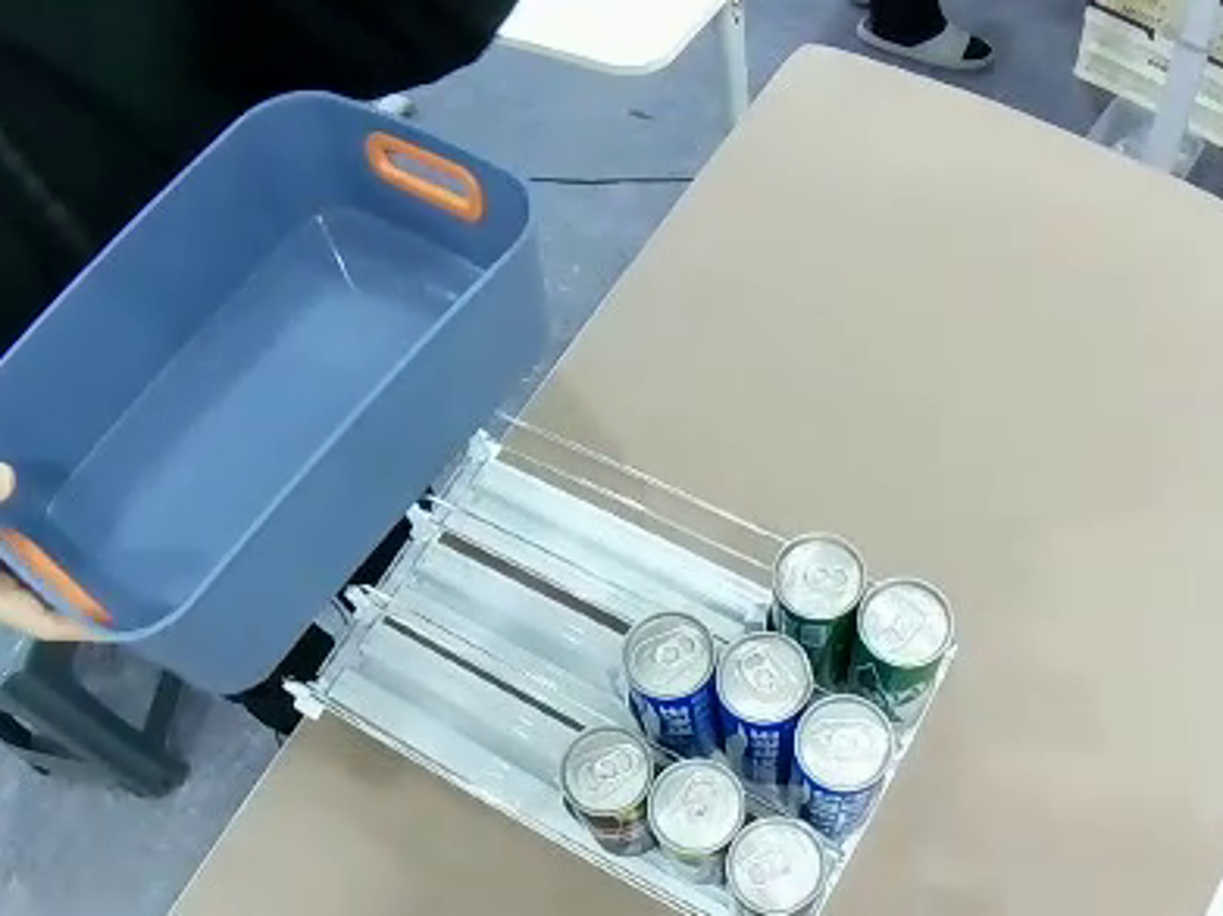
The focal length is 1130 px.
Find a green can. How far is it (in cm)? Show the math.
Position in the image: (908, 617)
Edge pixels: (858, 625), (939, 666)
Size in pixels = √((939 - 858)² + (666 - 625)²) = 91 px
Real size ≈ 4.9 cm
Distance = focal length · real size / size in pixels = 1130 · 4.9 / 91 = 60.8 cm
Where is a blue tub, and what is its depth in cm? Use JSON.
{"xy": [304, 326], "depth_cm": 63.0}
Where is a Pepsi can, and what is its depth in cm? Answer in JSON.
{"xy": [764, 676], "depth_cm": 58.5}
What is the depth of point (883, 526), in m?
0.755
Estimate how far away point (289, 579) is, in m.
0.542
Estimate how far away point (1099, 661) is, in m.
0.693
